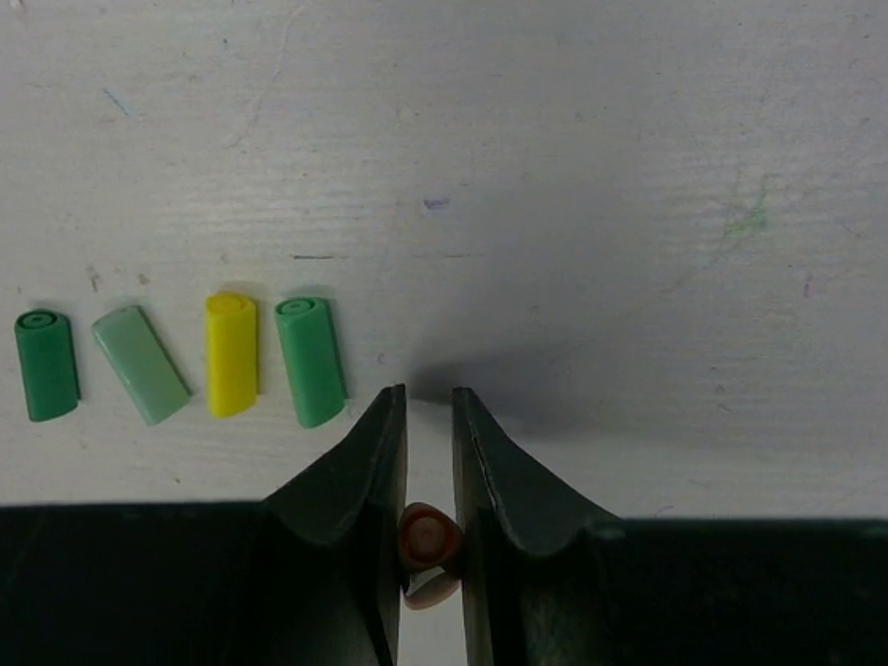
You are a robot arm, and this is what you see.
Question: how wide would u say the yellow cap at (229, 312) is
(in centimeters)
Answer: approx. 1.2 cm

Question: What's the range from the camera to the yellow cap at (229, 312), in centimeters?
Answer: approx. 14.8 cm

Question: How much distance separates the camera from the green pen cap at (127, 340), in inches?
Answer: approx. 6.3 in

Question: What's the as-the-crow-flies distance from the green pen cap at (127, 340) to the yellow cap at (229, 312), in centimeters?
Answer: approx. 3.4 cm

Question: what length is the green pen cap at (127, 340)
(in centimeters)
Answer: approx. 3.1 cm

